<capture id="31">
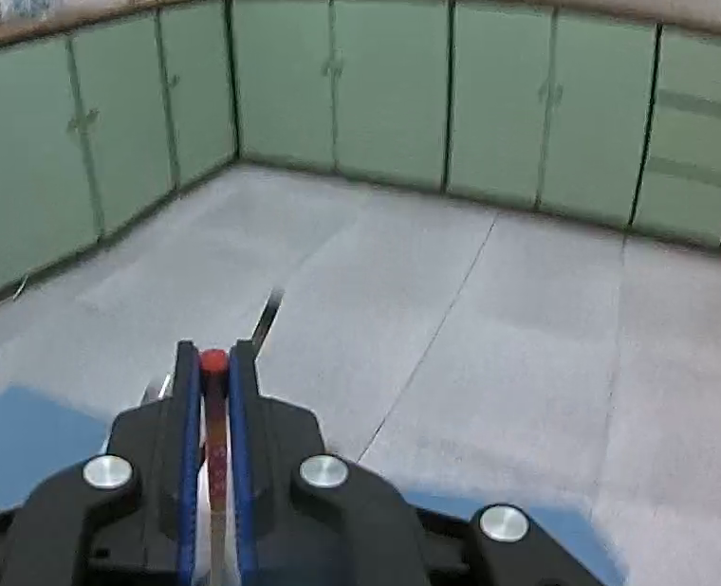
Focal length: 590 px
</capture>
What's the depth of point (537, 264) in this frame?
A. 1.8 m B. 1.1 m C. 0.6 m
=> A. 1.8 m
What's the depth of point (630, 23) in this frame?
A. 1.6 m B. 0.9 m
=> A. 1.6 m
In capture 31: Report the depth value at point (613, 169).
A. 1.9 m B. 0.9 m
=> A. 1.9 m
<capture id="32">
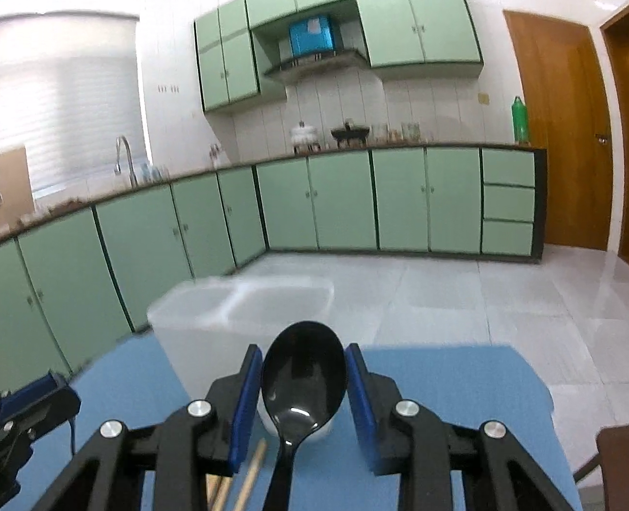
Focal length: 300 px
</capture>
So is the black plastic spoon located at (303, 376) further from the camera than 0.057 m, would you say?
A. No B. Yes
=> B. Yes
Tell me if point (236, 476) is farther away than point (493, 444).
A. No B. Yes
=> B. Yes
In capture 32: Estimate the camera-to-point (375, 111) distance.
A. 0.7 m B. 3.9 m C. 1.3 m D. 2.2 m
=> D. 2.2 m
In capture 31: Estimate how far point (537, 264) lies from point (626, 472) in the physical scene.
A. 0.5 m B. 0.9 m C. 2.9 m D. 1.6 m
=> B. 0.9 m
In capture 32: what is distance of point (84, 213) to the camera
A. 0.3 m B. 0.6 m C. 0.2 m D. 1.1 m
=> D. 1.1 m
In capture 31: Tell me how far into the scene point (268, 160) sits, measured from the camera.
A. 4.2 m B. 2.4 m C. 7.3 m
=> B. 2.4 m
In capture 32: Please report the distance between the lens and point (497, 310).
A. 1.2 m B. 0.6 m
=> A. 1.2 m
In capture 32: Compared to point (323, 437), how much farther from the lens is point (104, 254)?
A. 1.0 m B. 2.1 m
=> A. 1.0 m
